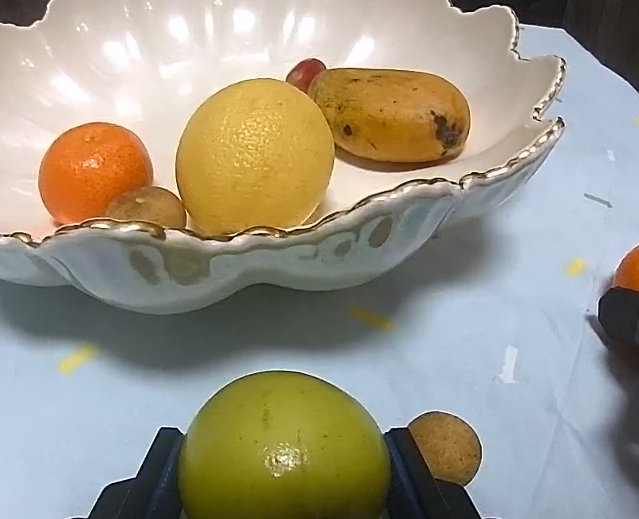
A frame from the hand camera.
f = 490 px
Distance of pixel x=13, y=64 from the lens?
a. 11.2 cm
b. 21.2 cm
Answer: b
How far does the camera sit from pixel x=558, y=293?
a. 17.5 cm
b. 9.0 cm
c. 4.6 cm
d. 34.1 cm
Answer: a
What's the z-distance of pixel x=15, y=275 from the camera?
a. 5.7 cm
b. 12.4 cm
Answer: b
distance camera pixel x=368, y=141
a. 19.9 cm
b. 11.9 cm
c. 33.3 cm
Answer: a
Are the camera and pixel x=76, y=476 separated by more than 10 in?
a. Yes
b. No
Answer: b
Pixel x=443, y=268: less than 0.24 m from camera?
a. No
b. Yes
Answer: b
